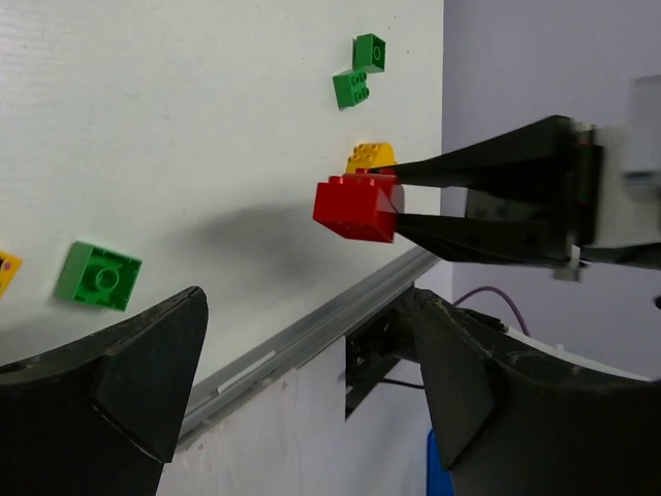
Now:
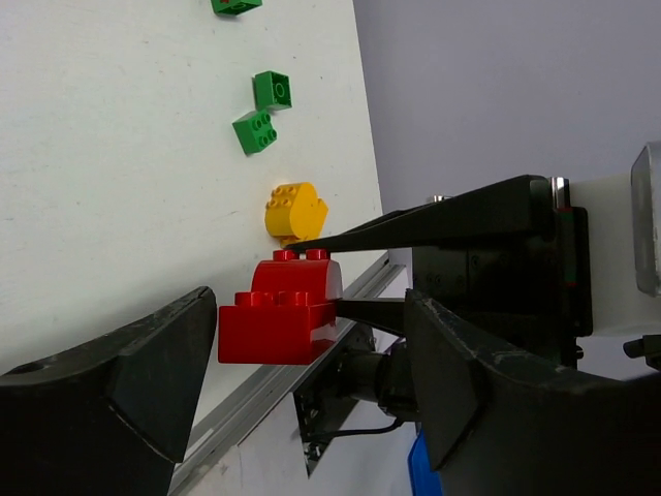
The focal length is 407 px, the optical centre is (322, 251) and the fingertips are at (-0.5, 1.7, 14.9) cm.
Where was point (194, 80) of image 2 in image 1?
[308, 32]
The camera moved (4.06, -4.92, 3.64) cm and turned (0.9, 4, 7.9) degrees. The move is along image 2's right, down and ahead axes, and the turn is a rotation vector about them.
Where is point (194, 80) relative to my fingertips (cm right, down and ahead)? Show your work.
Same point in image 1: (308, 32)
Lens distortion: small
Corrected for the turn = (308, 32) rotated by (-0.9, -4, -7.9) degrees = (250, 45)
Disparity in x = 250 − 194 = 56 px
Pixels from centre = 250 − 322 = -72 px
Depth = (focal length × move right − pixels from centre × move ahead) ÷ disparity = (407 × 4.06 − (-72) × 3.64) ÷ 56 = (1652.42 − (-262.08)) ÷ 56 = 1914.5 ÷ 56 = 34.2 cm
Right of the camera ≈ -10.8 cm
Down from the camera ≈ -14.5 cm
Offset = (right, down, depth) − fingertips = (-10.8, -14.5, 34.2) − (-0.5, 1.7, 14.9) = (-10.3, -16.2, 19.3) cm
If I closed now, would that point be between the fingertips? no
